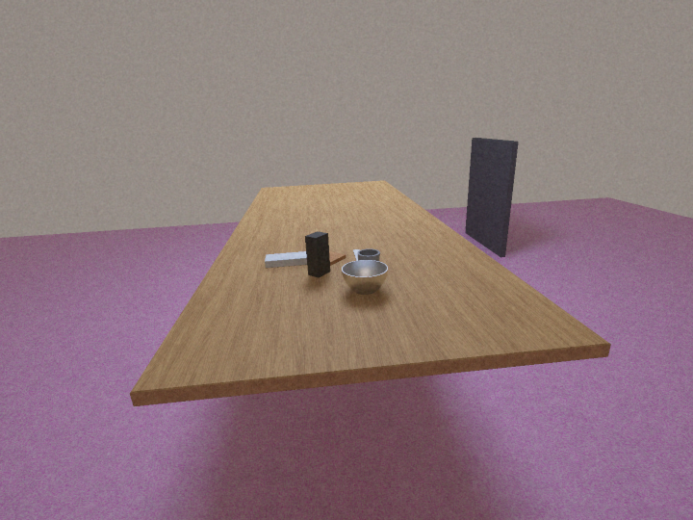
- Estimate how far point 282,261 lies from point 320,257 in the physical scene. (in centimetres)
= 15.1
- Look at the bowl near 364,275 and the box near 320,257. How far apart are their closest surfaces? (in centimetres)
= 9.1
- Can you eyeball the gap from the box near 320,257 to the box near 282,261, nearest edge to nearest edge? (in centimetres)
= 5.1
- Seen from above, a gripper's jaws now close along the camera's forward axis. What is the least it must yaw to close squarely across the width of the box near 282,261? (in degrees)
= 7
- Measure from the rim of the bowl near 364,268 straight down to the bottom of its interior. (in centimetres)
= 5.0
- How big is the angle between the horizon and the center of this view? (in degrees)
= 20
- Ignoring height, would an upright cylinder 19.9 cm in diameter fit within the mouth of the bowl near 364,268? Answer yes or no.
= no
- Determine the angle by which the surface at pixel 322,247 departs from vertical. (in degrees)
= 0
